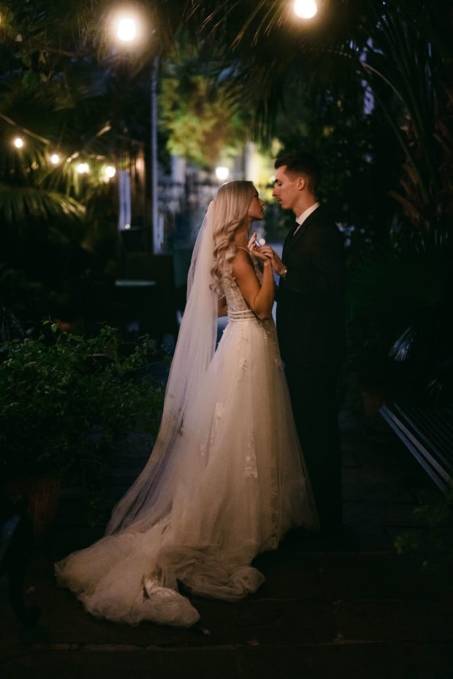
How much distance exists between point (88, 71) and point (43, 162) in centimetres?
227

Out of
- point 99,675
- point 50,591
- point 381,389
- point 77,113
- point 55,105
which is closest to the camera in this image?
point 99,675

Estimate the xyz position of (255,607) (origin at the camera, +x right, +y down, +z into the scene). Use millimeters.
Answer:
(130, 1219, 3469)

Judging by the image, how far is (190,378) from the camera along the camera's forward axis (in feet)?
13.9

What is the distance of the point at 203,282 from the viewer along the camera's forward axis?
4.14m

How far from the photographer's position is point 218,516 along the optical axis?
3992mm

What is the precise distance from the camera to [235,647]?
123 inches

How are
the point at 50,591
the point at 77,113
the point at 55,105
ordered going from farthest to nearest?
the point at 77,113
the point at 55,105
the point at 50,591

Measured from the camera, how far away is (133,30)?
530 cm

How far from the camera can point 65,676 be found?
2.93 m

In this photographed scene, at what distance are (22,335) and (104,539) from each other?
2013mm

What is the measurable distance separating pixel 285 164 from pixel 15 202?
4.97m

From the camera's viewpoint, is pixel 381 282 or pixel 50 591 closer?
pixel 50 591

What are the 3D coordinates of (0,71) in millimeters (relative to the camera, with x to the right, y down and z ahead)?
(-2225, -2632, 7508)

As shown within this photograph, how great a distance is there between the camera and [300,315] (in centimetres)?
417

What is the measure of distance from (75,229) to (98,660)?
354 inches

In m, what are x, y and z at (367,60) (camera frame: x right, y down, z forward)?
(1.37, -2.71, 7.40)

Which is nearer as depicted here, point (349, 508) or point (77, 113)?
point (349, 508)

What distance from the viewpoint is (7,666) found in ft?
9.83

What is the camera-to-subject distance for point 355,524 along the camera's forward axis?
4445 millimetres

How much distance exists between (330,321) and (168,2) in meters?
2.73

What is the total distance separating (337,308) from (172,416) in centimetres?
110

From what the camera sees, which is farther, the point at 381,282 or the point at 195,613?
the point at 381,282
